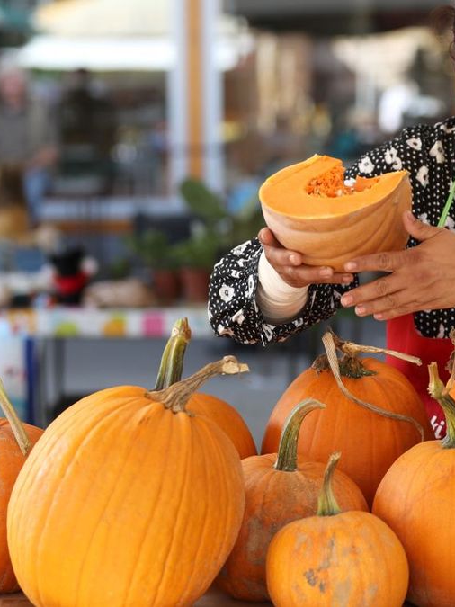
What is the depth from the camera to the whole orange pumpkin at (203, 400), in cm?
193.1
